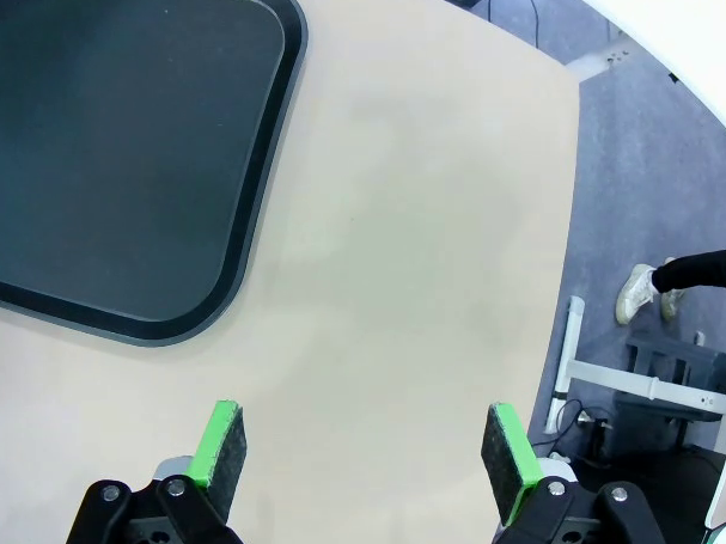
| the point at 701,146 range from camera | 163.8 centimeters |
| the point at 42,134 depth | 22.5 centimeters |
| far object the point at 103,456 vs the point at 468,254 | The point at 468,254 |
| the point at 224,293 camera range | 25.4 centimeters |
